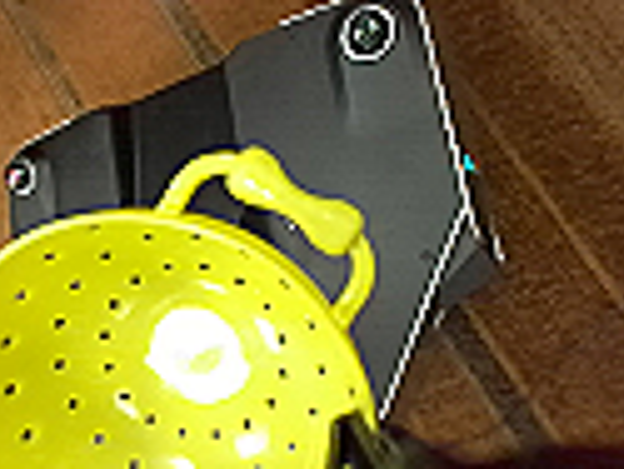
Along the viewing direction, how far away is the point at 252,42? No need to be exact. Approximately 0.51 m.
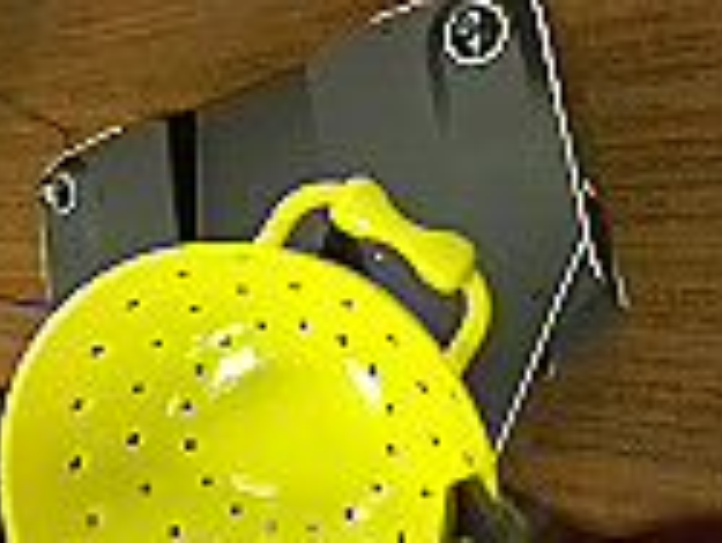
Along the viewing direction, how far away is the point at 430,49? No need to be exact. Approximately 0.47 m.
